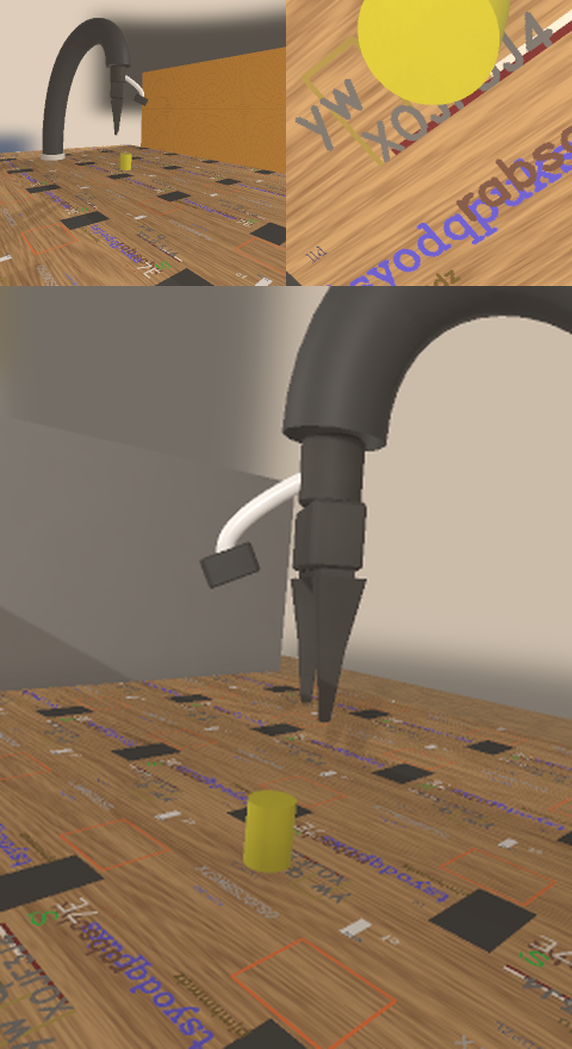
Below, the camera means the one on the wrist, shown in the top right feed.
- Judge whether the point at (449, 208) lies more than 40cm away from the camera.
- no
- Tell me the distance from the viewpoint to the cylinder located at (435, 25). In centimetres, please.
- About 16.4cm.
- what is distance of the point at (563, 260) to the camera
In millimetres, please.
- 243mm from the camera.
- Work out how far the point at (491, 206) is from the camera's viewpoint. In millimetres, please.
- It's 239mm away.
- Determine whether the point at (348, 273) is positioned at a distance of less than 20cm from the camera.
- no
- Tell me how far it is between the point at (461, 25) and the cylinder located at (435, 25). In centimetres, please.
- Straight line: 0.7cm.
